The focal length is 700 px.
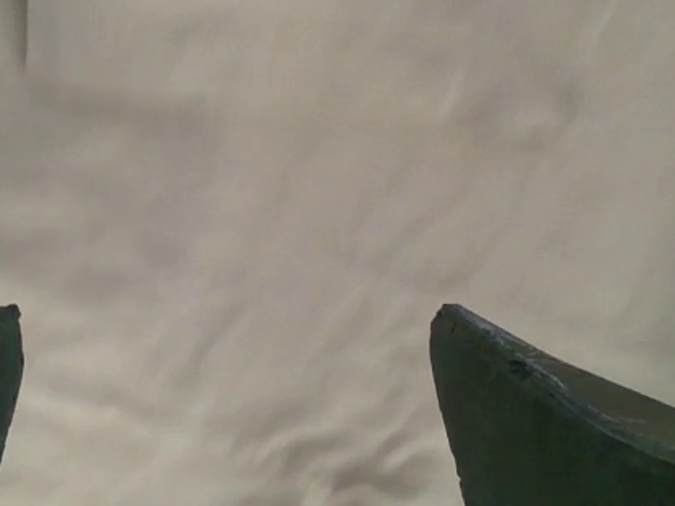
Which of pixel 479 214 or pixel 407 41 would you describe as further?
pixel 479 214

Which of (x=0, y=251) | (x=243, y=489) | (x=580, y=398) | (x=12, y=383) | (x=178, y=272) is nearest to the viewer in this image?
(x=580, y=398)

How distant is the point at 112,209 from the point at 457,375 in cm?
12.7

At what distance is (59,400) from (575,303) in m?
0.196

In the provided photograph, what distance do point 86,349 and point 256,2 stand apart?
12.5cm

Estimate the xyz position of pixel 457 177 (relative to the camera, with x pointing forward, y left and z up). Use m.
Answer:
(0.252, -0.041, 0.027)

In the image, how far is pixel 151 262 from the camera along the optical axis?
0.223m

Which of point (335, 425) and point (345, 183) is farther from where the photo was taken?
point (335, 425)

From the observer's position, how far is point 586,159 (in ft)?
0.879

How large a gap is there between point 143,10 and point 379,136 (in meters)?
0.087

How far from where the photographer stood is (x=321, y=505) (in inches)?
10.74

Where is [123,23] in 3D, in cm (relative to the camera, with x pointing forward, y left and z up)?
(20.0, 6.4, 6.9)

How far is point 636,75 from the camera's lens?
265 mm

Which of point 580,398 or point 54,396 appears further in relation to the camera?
point 54,396

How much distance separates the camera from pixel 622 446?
0.273 feet

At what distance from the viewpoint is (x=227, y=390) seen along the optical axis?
0.246 metres

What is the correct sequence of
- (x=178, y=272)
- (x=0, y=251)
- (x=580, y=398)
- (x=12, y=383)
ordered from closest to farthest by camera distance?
(x=580, y=398) → (x=12, y=383) → (x=0, y=251) → (x=178, y=272)

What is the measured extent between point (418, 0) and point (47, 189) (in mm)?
133

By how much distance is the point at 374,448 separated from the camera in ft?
0.897

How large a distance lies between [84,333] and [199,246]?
0.048 metres

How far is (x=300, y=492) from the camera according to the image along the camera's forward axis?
268mm

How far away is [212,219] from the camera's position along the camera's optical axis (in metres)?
0.227

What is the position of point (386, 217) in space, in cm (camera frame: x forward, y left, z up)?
(24.8, -1.6, 1.2)
